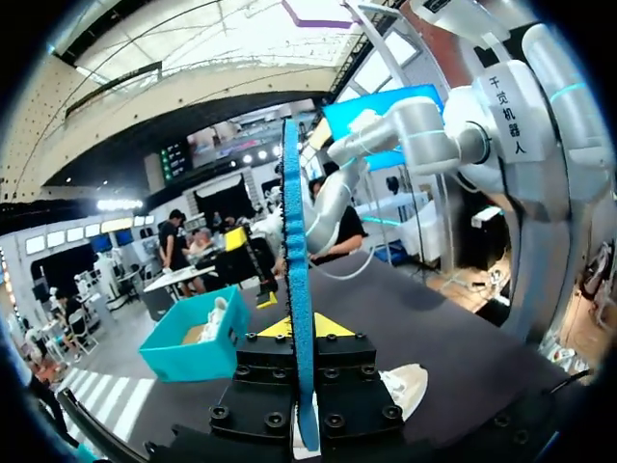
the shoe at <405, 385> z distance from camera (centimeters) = 23.0
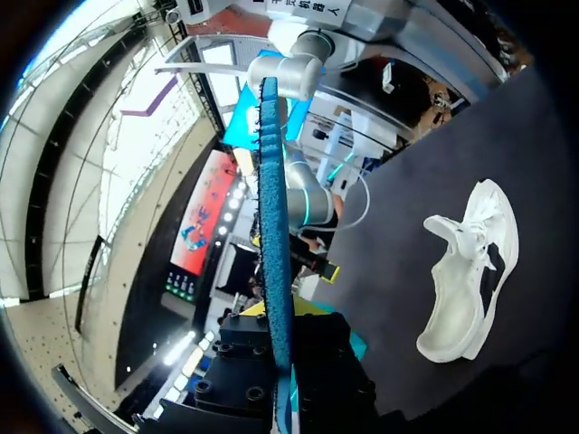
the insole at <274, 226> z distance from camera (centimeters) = 6.1
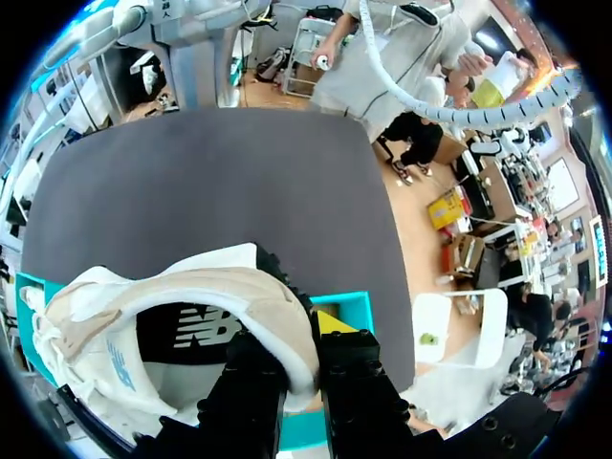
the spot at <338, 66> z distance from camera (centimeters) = 62.1
